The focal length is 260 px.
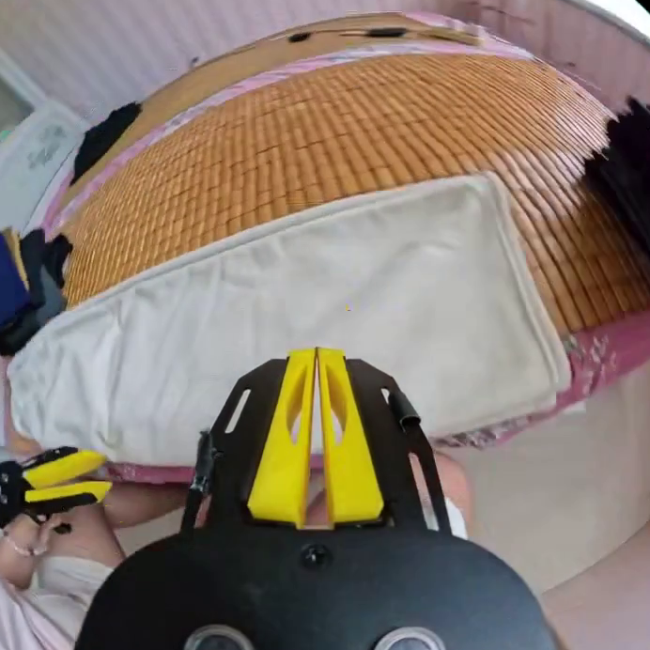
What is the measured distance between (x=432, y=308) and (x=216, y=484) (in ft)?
0.798

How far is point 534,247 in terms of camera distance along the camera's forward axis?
25.5 centimetres

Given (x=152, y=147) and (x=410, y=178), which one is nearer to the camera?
(x=410, y=178)

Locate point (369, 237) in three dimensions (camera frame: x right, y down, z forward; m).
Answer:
(0.050, -0.099, 0.288)

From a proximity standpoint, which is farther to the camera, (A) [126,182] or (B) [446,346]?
(A) [126,182]

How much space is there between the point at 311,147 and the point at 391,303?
29.1cm

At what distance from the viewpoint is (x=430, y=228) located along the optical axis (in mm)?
282

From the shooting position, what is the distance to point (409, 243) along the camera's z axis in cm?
27.9

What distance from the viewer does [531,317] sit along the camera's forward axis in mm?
231

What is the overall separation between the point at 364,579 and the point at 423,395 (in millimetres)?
210

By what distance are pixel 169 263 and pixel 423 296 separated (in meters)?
0.314

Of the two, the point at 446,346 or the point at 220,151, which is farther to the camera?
the point at 220,151

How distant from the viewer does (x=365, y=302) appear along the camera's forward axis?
0.262 metres

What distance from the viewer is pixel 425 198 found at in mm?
294

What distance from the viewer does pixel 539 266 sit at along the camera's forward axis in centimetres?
24.8

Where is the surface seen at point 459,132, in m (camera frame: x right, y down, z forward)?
(0.223, -0.323, 0.342)

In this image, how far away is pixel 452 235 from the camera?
0.275m

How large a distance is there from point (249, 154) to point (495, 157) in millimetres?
391

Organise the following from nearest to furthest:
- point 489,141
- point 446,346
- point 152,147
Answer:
1. point 446,346
2. point 489,141
3. point 152,147

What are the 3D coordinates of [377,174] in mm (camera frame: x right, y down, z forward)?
(70, -203, 322)

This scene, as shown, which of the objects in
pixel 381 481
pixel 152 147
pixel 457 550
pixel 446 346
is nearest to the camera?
pixel 457 550

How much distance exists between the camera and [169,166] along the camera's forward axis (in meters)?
0.421

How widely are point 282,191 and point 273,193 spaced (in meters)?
0.012
